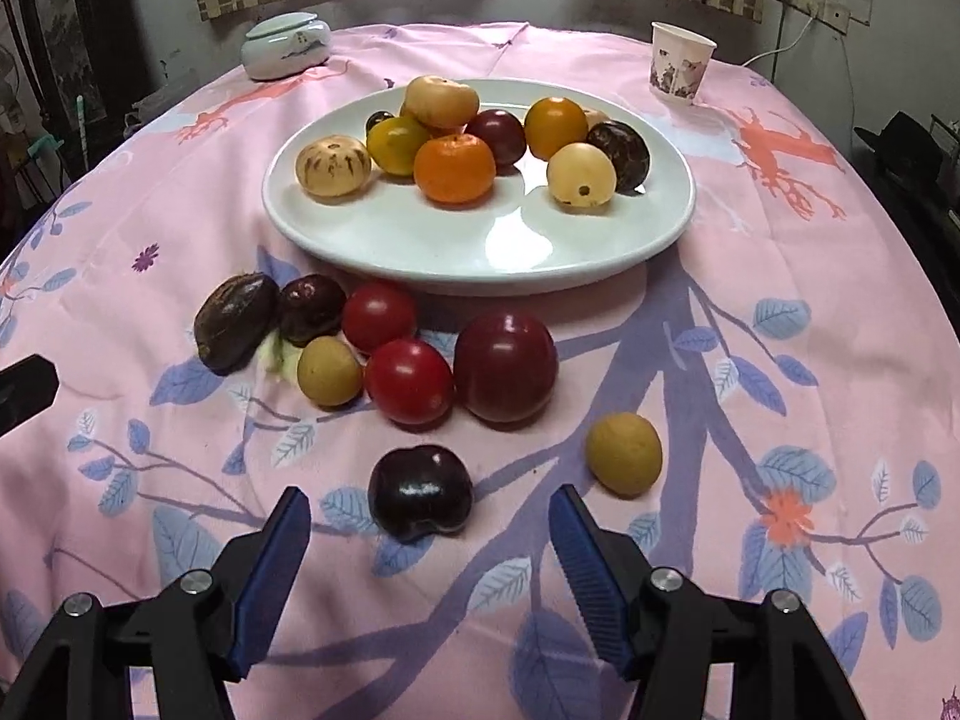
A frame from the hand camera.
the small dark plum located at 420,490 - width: 3.3cm.
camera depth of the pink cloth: 11.1cm.
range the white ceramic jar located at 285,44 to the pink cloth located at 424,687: 67.4cm.
